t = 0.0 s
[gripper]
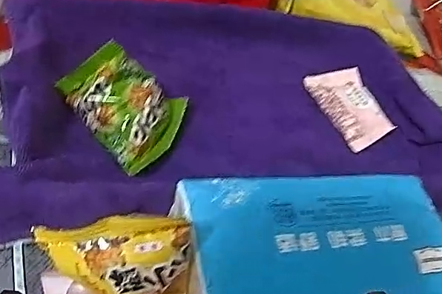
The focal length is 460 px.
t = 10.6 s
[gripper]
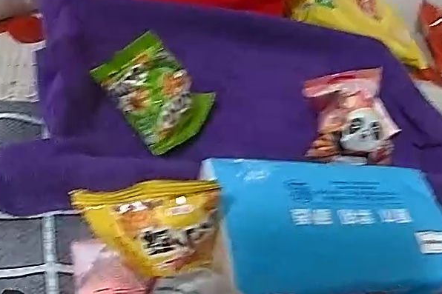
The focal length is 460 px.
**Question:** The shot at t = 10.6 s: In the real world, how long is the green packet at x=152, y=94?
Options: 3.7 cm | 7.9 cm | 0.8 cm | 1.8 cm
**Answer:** 7.9 cm

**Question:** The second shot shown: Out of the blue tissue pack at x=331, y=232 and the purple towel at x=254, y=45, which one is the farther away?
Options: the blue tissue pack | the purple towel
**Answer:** the purple towel

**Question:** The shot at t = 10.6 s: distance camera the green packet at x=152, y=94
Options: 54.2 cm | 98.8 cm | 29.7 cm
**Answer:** 29.7 cm

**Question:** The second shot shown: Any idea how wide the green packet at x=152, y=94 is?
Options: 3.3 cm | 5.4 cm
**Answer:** 5.4 cm

